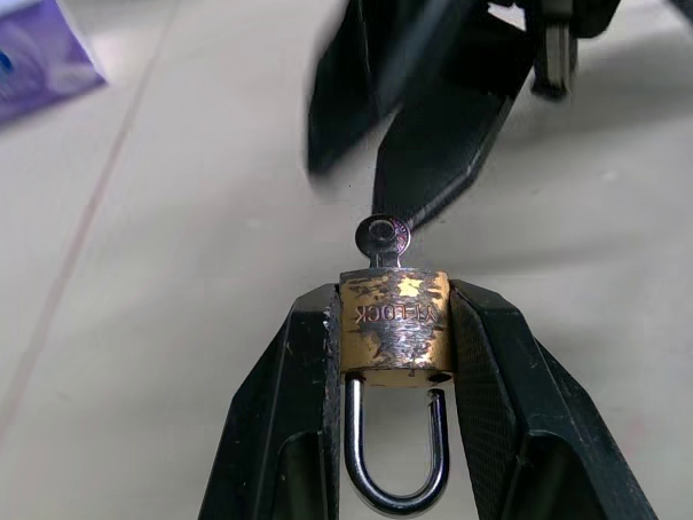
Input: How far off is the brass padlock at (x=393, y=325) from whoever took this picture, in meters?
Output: 0.087 m
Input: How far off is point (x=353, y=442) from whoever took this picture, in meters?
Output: 0.085 m
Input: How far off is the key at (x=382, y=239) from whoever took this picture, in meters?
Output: 0.102 m
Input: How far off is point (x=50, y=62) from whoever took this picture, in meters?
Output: 0.320 m
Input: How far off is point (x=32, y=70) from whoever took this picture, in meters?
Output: 0.317 m
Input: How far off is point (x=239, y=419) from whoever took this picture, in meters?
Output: 0.063 m
